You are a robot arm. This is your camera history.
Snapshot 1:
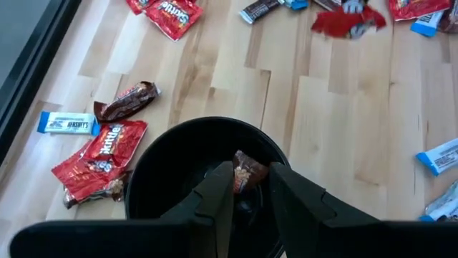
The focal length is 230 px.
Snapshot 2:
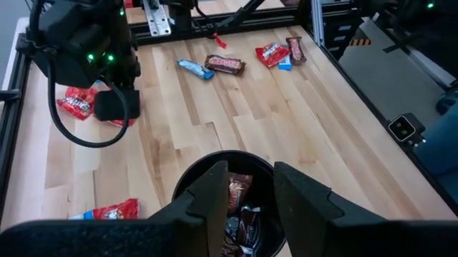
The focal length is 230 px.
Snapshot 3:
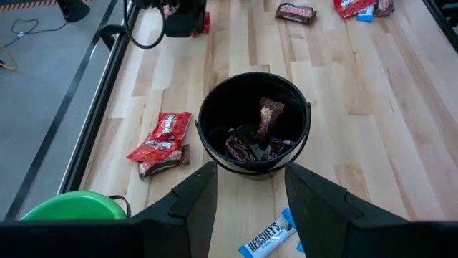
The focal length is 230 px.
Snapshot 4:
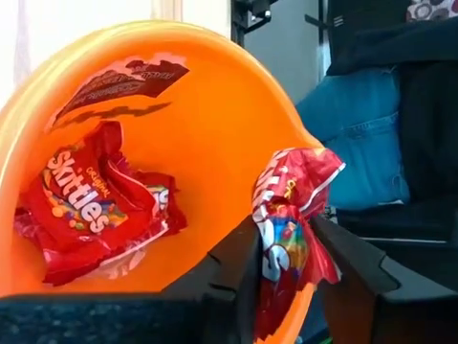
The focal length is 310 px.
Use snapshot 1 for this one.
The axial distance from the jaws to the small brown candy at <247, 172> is 0.12 metres.
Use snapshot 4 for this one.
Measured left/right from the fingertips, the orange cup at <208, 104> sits 0.04 metres to the left.
